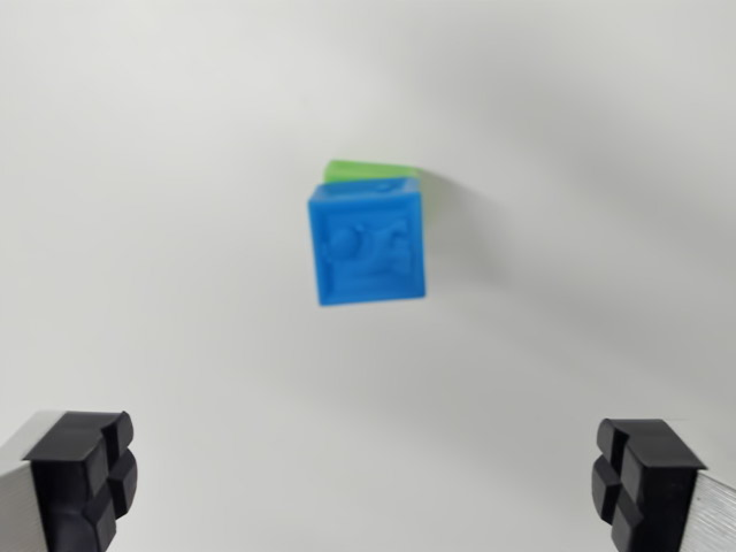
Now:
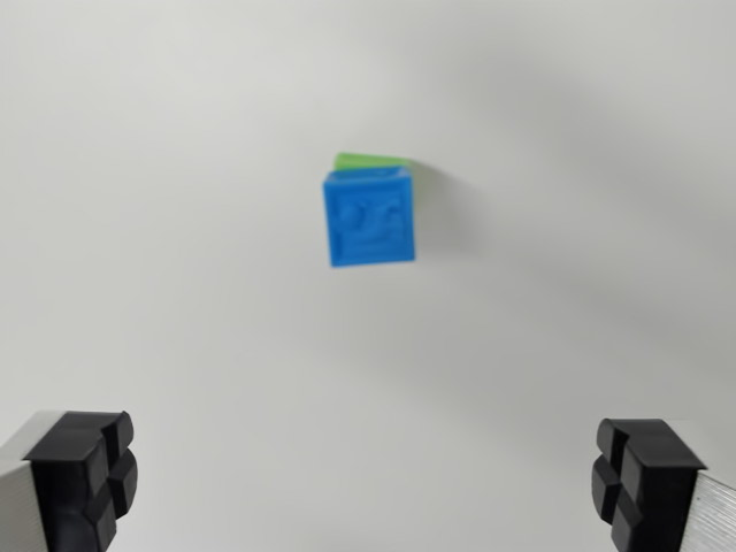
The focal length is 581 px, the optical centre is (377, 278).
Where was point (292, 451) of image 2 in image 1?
[278, 509]
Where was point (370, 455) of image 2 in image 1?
[370, 514]
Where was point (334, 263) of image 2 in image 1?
[323, 302]
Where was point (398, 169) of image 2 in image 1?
[403, 182]
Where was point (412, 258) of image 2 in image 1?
[421, 294]
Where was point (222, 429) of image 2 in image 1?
[195, 484]
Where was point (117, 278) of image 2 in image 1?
[68, 309]
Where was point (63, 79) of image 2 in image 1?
out of view
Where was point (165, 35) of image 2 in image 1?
[118, 16]
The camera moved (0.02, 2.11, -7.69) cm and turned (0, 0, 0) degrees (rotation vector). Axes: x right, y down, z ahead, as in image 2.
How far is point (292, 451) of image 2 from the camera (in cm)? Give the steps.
Same point in image 1: (278, 509)
Lens distortion: small
With the camera's turn undone = (278, 509) rotated by (0, 0, 0) degrees = (278, 509)
Disparity in y = 509 - 451 = 58 px
Pixels from centre = 509 - 278 = 231 px
Depth = (focal length × move down - pixels from centre × move ahead) / disparity = (581 × 2.11 - 231 × (-7.69)) / 58 = (1225.91 - (-1776.39)) / 58 = 3002.3 / 58 = 51.8 cm
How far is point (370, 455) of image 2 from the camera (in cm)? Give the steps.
Same point in image 1: (370, 514)
Lens distortion: small
With the camera's turn undone = (370, 514) rotated by (0, 0, 0) degrees = (370, 514)
Disparity in y = 514 - 455 = 59 px
Pixels from centre = 514 - 278 = 236 px
Depth = (focal length × move down - pixels from centre × move ahead) / disparity = (581 × 2.11 - 236 × (-7.69)) / 59 = (1225.91 - (-1814.84)) / 59 = 3040.75 / 59 = 51.5 cm
